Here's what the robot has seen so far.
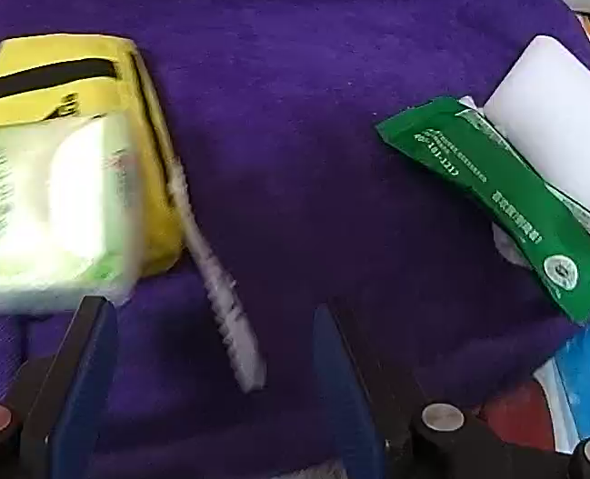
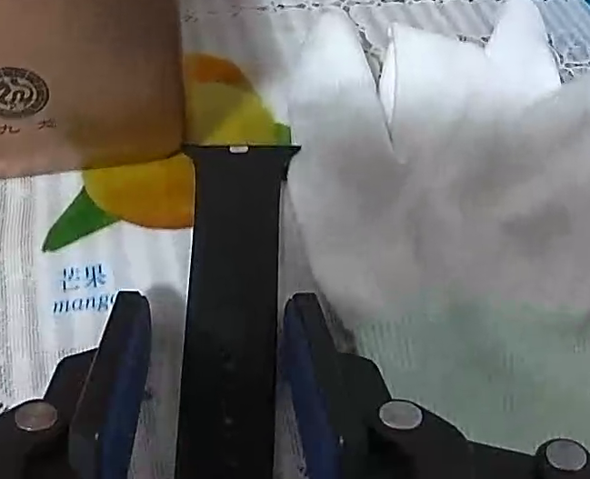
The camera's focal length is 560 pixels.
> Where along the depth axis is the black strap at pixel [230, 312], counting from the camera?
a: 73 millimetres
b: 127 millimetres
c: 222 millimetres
b
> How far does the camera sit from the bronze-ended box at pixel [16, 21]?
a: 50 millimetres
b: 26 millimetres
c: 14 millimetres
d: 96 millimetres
d
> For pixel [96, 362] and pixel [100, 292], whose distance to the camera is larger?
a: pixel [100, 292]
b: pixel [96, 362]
a
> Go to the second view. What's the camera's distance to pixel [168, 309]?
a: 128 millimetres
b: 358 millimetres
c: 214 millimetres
a
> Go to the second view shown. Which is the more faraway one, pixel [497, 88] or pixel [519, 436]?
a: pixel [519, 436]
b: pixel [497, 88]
b
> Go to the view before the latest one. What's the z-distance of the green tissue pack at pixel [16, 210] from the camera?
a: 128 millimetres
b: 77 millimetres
a
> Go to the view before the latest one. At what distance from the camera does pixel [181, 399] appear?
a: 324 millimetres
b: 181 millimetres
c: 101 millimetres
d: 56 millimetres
b
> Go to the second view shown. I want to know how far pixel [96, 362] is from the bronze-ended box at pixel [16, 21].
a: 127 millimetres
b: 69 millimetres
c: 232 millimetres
b
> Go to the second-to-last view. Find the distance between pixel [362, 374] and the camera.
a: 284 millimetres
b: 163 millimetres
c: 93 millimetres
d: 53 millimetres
c
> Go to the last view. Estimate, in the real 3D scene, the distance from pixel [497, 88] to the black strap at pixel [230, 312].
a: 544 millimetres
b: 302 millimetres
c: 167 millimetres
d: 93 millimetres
d
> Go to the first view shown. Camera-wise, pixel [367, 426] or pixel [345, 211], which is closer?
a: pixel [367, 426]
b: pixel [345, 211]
a
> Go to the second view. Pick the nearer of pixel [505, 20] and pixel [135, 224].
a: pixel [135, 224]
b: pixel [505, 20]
a
